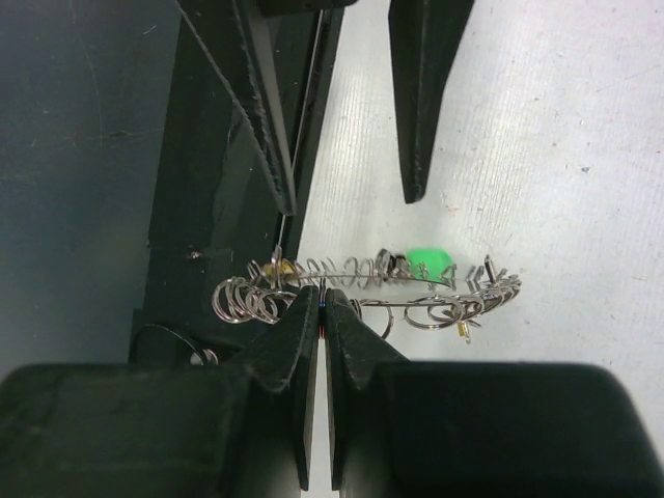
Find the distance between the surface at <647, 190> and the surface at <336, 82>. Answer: 26.8 centimeters or so.
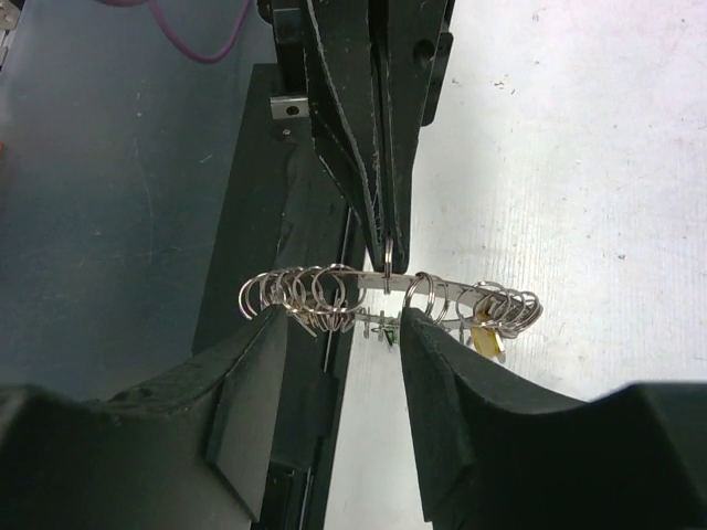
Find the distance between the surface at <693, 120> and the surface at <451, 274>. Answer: 25.4 centimeters or so.
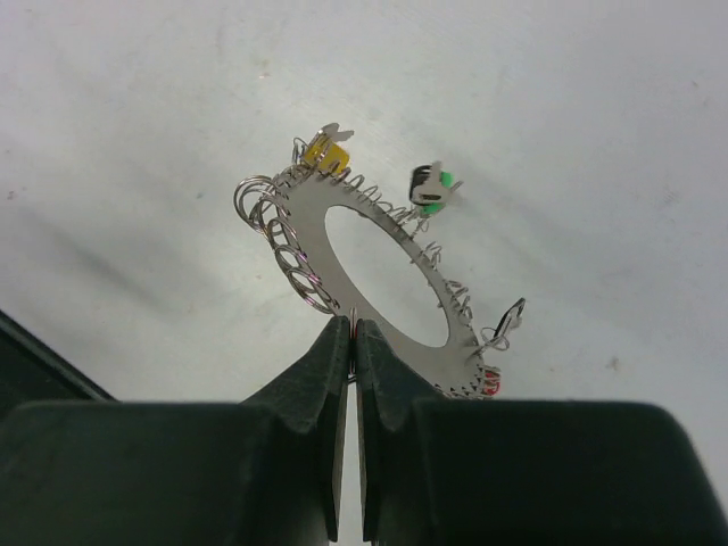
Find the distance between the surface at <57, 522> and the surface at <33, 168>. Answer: 52.2 centimeters or so.
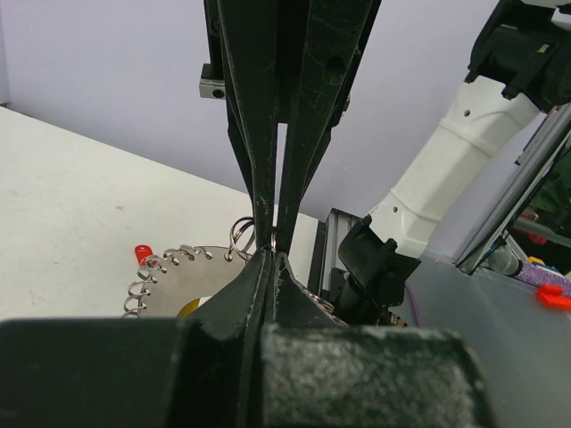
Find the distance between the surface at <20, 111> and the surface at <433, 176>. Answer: 85.6 centimeters or so.
